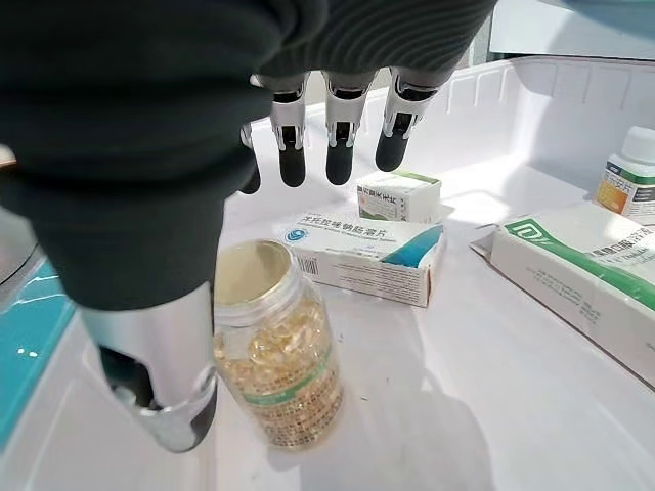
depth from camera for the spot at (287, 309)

13 centimeters.

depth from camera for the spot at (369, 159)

34 centimeters.

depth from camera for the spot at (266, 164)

33 centimeters.

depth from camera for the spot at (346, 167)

15 centimeters.

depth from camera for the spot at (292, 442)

16 centimeters.

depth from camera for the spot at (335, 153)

14 centimeters.

